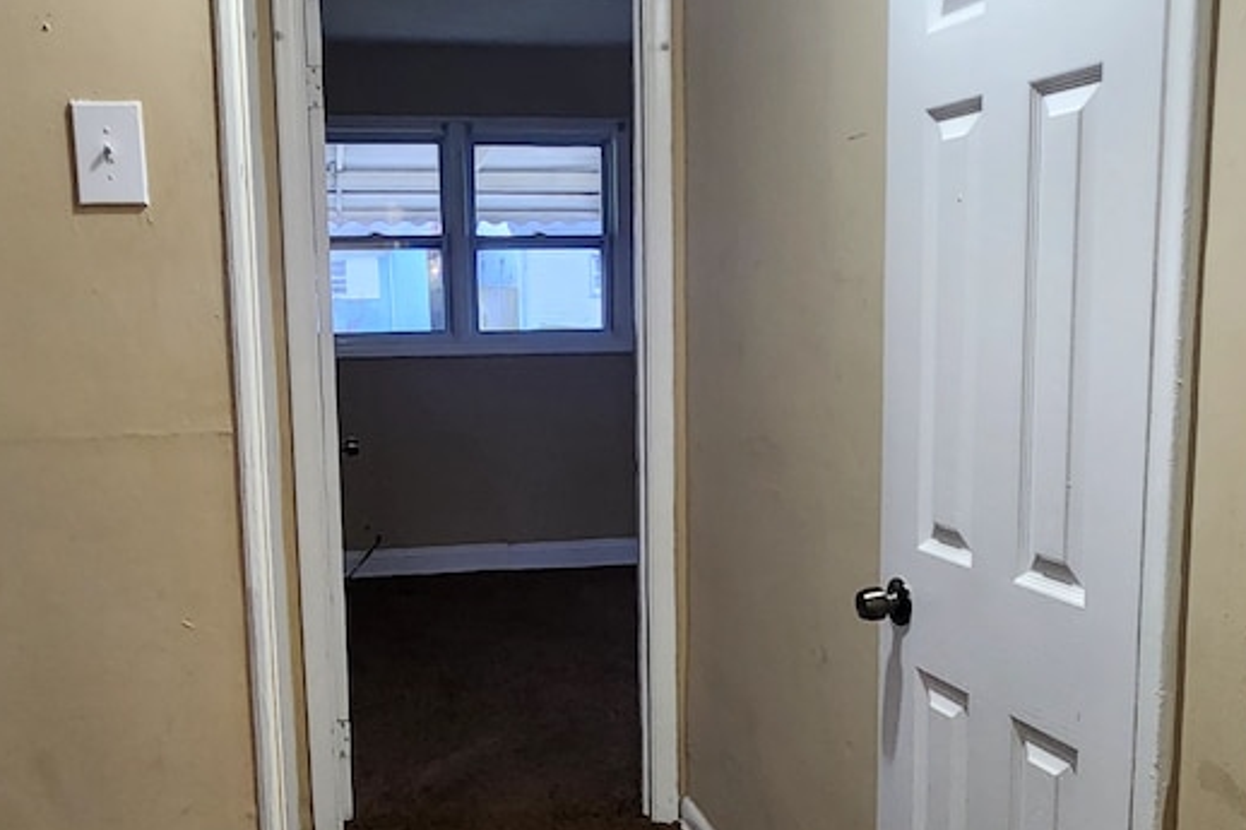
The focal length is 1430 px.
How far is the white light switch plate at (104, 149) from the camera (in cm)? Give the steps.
Opposite edges: (105, 100), (113, 210)
Actual size ≈ 14.1 cm
Size in pixels = √((113 - 105)² + (210 - 100)²) = 110 px
Depth = focal length × actual size / size in pixels = 1430 × 14.1 / 110 = 183.3 cm
